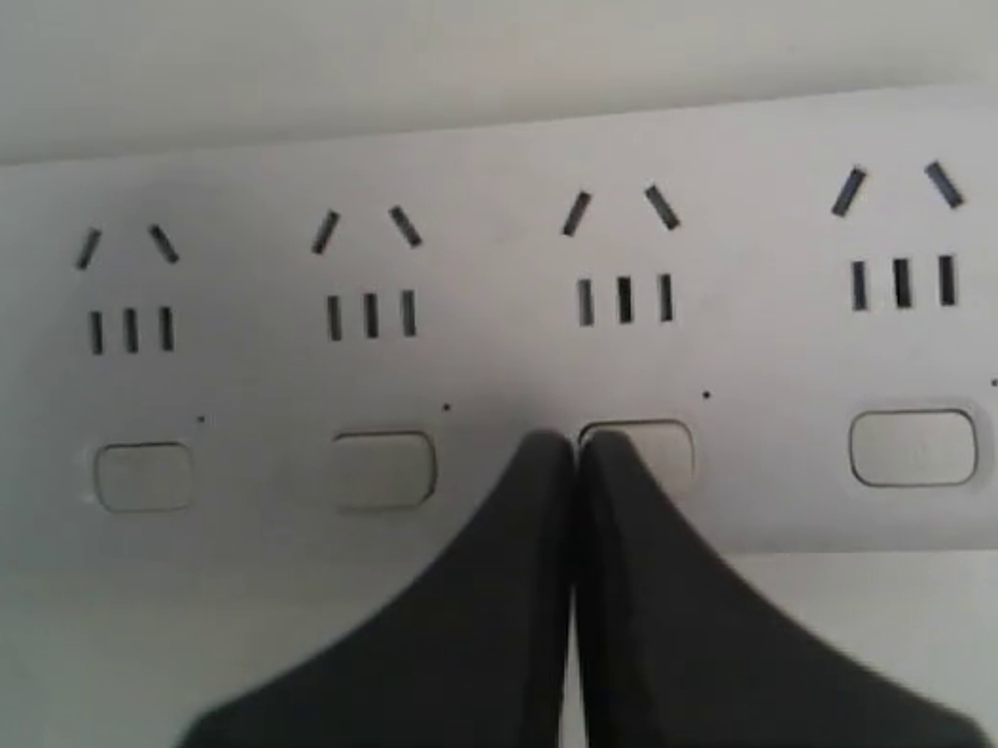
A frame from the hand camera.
[INFO] depth reading for the switch at pixel (x=898, y=447): 0.141m
[INFO] width across the switch at pixel (x=898, y=447): 0.011m
[INFO] the switch at pixel (x=898, y=447) length estimate: 0.018m
[INFO] the power strip at pixel (x=853, y=311) range from camera: 0.142m
